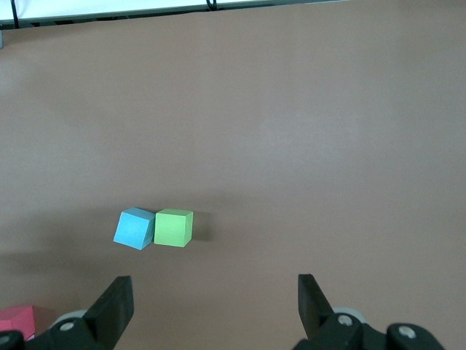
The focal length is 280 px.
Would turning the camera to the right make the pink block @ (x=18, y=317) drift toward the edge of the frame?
Yes.
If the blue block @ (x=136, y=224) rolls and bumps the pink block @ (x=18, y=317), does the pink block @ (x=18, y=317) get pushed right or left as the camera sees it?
Left.
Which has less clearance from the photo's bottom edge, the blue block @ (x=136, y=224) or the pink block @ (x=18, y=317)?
The pink block.
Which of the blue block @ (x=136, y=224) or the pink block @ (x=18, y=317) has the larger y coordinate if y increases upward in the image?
The blue block.
